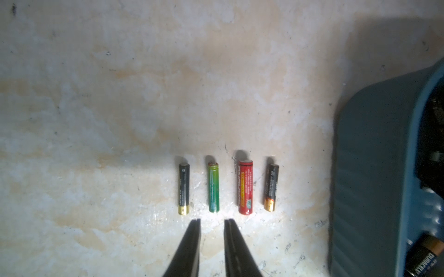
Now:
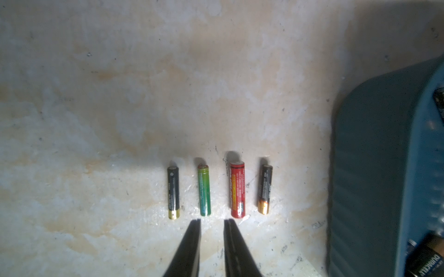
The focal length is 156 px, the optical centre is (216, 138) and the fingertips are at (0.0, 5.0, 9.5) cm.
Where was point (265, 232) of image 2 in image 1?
[270, 230]
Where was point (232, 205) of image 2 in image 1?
[240, 202]
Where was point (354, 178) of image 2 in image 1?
[356, 177]
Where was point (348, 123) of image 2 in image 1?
[350, 125]
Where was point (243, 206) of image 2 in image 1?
[251, 203]
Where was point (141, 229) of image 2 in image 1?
[150, 224]
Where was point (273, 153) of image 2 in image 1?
[279, 153]
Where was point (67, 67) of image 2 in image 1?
[87, 65]
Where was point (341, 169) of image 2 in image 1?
[343, 169]
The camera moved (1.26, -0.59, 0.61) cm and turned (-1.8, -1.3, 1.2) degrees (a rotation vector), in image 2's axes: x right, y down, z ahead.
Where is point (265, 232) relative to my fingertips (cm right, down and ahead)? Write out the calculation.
Match in image 1: (270, 230)
Lens distortion: small
Without the rotation = (270, 230) rotated by (1.8, 1.3, -1.2) degrees = (275, 223)
Parallax in x = 275 - 265 = 10 px
Pixels from centre = 275 - 216 = 59 px
Depth = (focal length * move right - pixels from centre * move ahead) / parallax = (156 * 1.26 - 59 * 0.61) / 10 = (196.56 - 35.99) / 10 = 160.57 / 10 = 16.1 cm
Right of the camera: about 5.0 cm
Down from the camera: about 9.1 cm
Offset = (right, down, depth) - fingertips = (5.0, 9.1, 16.1) - (0.0, 5.0, 9.5) = (5.0, 4.1, 6.6) cm
Between the fingers? no
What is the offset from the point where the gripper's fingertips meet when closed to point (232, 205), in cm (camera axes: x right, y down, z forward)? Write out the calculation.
Match in image 1: (240, 202)
Lens distortion: small
Without the rotation = (240, 202) rotated by (1.8, 1.3, -1.2) degrees = (245, 196)
Parallax in x = 245 - 232 = 13 px
Pixels from centre = 245 - 216 = 29 px
Depth = (focal length * move right - pixels from centre * move ahead) / parallax = (156 * 1.26 - 29 * 0.61) / 13 = (196.56 - 17.69) / 13 = 178.87 / 13 = 13.8 cm
Right of the camera: about 1.4 cm
Down from the camera: about 5.6 cm
Offset = (right, down, depth) - fingertips = (1.4, 5.6, 13.8) - (0.0, 5.0, 9.5) = (1.4, 0.6, 4.3) cm
Between the fingers? no
